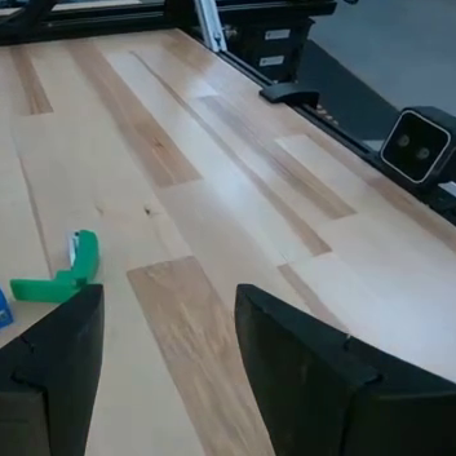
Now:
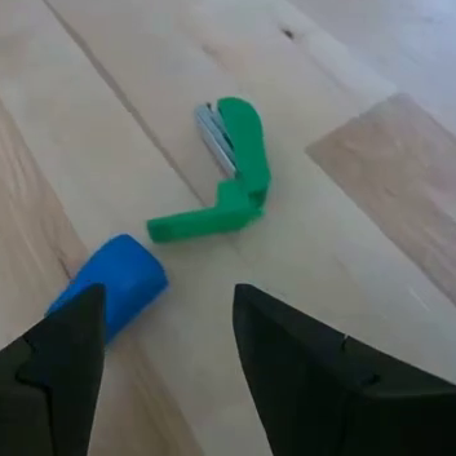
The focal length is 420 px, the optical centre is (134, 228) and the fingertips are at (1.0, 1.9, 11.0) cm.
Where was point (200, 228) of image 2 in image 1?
[42, 291]
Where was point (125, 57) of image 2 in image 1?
[50, 200]
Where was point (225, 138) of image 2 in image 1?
[75, 249]
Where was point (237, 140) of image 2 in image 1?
[80, 251]
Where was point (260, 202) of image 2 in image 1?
[81, 285]
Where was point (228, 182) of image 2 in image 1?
[65, 270]
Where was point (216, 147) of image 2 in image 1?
[70, 253]
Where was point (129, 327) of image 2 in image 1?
out of view
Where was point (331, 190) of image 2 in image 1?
[129, 295]
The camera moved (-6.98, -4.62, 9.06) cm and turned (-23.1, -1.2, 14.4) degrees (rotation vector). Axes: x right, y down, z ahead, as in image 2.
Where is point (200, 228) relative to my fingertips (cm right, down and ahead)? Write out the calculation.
Same point in image 1: (42, 291)
Lens distortion: small
Without the rotation = (42, 291) rotated by (23.1, 1.2, -14.4) degrees = (47, 141)
Parallax in x = 47 - 200 = -153 px
Pixels from centre = 47 - 134 = -87 px
Depth = (focal length * move right - pixels from centre * move ahead) / parallax = (420 * (-6.98) - (-87) * 9.06) / (-153) = (-2931.6 - (-788.22)) / (-153) = -2143.38 / (-153) = 14.0 cm
Right of the camera = (x - centre x) * depth / focal length = (200 - 134) * 14.0 / 420 = 2.2 cm
Down from the camera = (y - centre y) * depth / focal length = (228 - 228) * 14.0 / 420 = 0.0 cm
Offset = (right, down, depth) - fingertips = (2.2, 0.0, 14.0) - (1.0, 1.9, 11.0) = (1.2, -1.9, 3.0) cm
If I closed now, would that point be between the fingertips? no
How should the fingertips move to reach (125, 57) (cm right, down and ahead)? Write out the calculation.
Same point in image 1: (50, 200)
Lens distortion: small
Without the rotation = (50, 200) rotated by (23.1, 1.2, -14.4) degrees = (23, 42)
Parallax in x = 23 - 125 = -102 px
Pixels from centre = 23 - 134 = -111 px
Depth = (focal length * move right - pixels from centre * move ahead) / parallax = (420 * (-6.98) - (-111) * 9.06) / (-102) = (-2931.6 - (-1005.66)) / (-102) = -1925.94 / (-102) = 18.9 cm
Right of the camera = (x - centre x) * depth / focal length = (125 - 134) * 18.9 / 420 = -0.4 cm
Down from the camera = (y - centre y) * depth / focal length = (57 - 228) * 18.9 / 420 = -7.7 cm
Offset = (right, down, depth) - fingertips = (-0.4, -7.7, 18.9) - (1.0, 1.9, 11.0) = (-1.4, -9.6, 7.9) cm
If I closed now, would that point be between the fingertips? no
